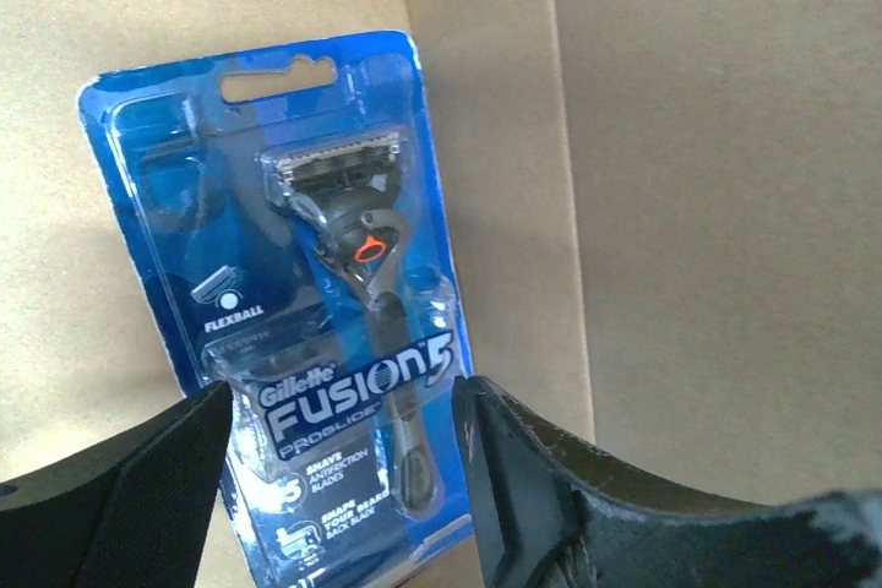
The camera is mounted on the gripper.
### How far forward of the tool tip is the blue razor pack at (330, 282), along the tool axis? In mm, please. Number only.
39

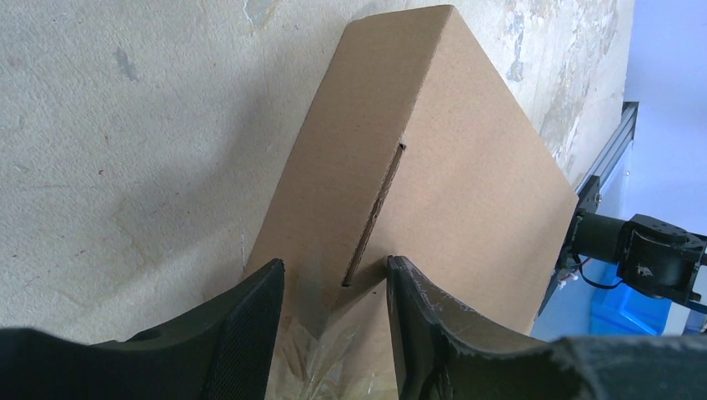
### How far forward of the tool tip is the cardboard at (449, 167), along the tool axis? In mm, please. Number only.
42

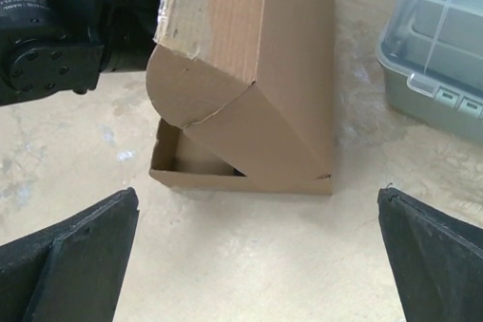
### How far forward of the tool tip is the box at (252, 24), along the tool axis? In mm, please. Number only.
118

